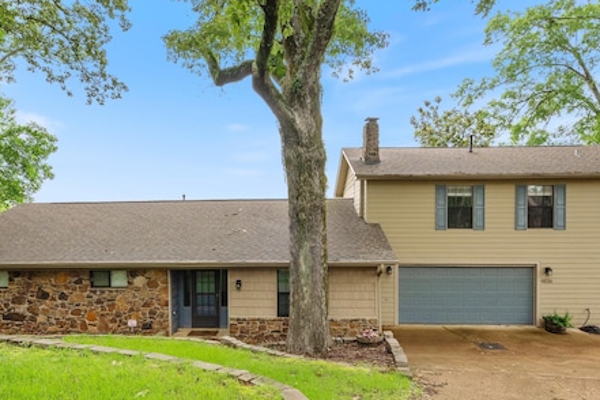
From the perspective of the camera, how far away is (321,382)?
15.6 ft

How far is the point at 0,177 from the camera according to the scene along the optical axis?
12.5m

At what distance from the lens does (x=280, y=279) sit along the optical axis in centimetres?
931

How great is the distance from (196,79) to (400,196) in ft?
21.8

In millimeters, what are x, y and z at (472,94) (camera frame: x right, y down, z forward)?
(7556, -4525, 16927)

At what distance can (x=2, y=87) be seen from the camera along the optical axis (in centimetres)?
1482

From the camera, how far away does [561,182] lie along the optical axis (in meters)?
11.3

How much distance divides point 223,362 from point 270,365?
71 cm

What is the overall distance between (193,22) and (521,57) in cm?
1419

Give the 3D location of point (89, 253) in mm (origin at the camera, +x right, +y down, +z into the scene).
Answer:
(-5504, 1430, 9134)

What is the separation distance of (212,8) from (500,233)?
9.76 meters

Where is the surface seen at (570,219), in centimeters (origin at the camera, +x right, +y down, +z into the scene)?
(799, 66, 1118)

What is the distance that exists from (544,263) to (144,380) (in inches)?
453

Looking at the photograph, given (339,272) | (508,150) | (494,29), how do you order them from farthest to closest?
(494,29) > (508,150) > (339,272)

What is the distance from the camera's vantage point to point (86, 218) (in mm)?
11614

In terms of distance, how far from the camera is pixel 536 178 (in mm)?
11177

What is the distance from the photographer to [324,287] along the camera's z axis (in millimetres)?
7321

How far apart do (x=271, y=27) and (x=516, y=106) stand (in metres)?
14.7

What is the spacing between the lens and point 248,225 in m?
11.0

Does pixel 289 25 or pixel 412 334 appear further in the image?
pixel 412 334

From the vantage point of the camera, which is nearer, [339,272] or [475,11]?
[475,11]

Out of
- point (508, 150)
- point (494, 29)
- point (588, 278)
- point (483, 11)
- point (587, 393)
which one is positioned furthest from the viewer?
point (494, 29)

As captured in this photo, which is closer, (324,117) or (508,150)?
(324,117)
